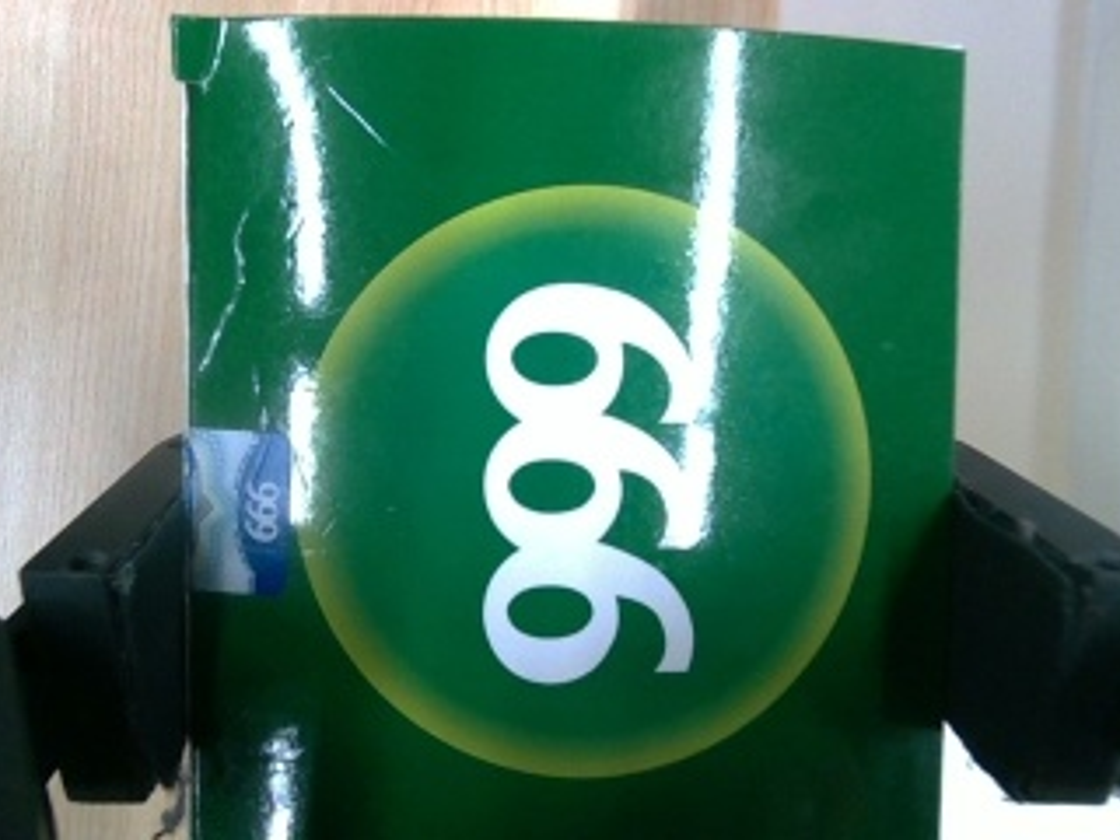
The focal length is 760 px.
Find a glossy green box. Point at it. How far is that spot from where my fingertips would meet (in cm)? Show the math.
Where the fingertips would meet: at (548, 463), depth ≈ 11.2 cm
Glossy green box: at (575, 239), depth ≈ 7.5 cm
Ahead = object depth − fingertip depth = 7.5 − 11.2 = -3.7 cm
Right of the fingertips ≈ 0.0 cm
Down from the fingertips ≈ -2.4 cm
Distance = √(ahead² + right² + down²) = √((-3.7)² + 0.0² + (-2.4)²) = 4.4 cm
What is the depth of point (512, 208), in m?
0.07
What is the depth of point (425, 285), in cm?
7.4
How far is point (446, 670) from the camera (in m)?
0.08
